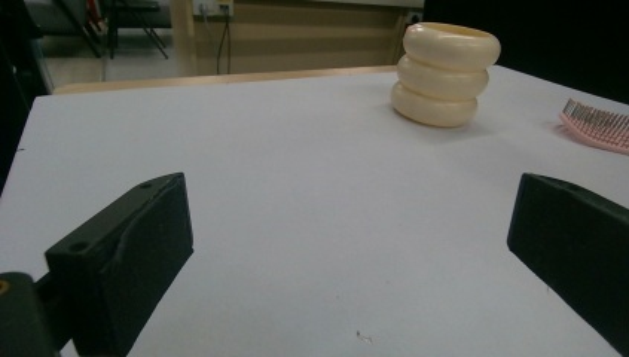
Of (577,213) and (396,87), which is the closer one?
(577,213)

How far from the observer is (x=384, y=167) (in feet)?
0.947

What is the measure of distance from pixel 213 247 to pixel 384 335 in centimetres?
10.6

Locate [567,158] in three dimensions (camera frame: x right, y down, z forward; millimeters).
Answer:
(272, -22, 344)

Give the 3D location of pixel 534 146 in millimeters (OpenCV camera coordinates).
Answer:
(248, -36, 360)

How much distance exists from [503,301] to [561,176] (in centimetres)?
20.0

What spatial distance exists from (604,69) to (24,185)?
4.698ft

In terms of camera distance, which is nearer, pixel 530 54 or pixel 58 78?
pixel 530 54

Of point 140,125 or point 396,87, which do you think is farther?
point 396,87

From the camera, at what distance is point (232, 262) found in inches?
7.19

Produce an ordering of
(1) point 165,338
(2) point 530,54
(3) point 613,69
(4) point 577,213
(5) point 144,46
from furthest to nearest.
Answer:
(5) point 144,46
(2) point 530,54
(3) point 613,69
(1) point 165,338
(4) point 577,213

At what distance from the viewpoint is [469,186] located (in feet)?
0.904

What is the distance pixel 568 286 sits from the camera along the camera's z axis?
78 mm

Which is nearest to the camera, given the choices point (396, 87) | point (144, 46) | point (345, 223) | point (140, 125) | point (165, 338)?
point (165, 338)

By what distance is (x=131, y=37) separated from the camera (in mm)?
3344

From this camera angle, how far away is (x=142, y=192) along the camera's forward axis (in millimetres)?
76

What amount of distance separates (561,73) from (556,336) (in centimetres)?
129.5

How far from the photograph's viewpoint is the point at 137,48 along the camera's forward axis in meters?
3.062

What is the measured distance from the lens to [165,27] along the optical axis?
3030mm

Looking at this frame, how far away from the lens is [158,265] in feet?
0.241

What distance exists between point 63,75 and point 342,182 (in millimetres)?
2856

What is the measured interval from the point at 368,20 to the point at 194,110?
1.696 m

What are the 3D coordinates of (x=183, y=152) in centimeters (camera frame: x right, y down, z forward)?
(-11.3, -2.2, 27.8)
